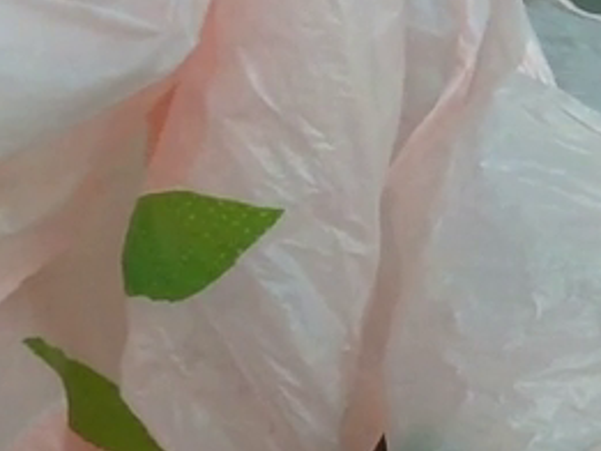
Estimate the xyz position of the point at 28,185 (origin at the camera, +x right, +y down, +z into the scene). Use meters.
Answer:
(-0.049, -0.007, 0.172)

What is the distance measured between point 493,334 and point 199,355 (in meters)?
0.050

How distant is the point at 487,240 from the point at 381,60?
0.119 feet

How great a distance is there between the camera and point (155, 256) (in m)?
0.152

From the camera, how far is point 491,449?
0.118m

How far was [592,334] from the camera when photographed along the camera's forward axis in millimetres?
128

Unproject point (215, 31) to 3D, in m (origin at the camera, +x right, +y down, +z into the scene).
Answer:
(-0.014, -0.032, 0.156)

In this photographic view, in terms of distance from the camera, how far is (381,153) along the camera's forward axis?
0.147 metres

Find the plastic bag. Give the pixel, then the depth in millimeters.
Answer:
(592, 284), 131 millimeters

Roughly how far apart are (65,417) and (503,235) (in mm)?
94

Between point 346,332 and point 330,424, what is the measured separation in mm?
15

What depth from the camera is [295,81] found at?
14.9cm

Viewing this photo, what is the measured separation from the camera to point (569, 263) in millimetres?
132

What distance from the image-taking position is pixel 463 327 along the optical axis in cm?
12.8

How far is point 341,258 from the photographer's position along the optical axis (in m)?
0.144
